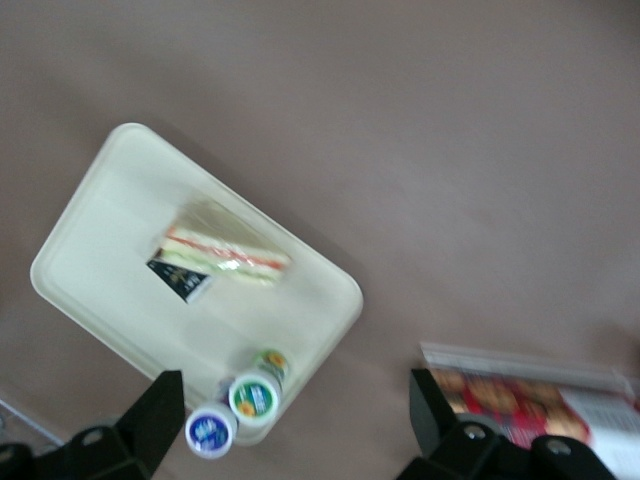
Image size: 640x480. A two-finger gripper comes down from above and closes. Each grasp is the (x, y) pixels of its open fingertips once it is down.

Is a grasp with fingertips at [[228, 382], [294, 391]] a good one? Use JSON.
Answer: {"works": true}

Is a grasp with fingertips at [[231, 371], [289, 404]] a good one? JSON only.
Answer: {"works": true}

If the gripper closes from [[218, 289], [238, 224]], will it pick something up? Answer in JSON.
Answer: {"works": true}

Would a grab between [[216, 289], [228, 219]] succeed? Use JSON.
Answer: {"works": true}

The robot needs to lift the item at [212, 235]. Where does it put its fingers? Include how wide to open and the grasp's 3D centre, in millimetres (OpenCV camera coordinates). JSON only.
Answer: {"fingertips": [[175, 277], [184, 203]], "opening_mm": 84, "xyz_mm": [-160, 0, 427]}

